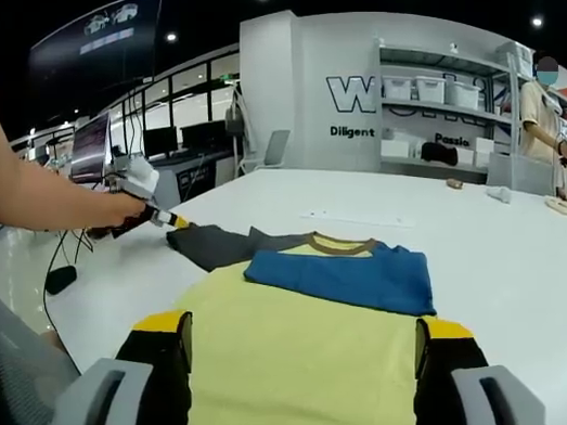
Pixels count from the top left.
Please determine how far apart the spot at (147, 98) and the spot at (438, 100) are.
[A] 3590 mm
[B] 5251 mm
[B]
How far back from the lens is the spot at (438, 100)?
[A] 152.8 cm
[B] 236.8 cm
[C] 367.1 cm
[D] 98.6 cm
[A]
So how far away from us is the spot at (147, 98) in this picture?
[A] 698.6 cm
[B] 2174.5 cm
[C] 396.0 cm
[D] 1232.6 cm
[C]
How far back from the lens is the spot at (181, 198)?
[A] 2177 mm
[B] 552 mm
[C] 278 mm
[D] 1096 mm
[A]
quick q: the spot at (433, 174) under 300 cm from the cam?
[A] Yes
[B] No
[A]
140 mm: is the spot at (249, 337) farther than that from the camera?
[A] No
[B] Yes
[B]
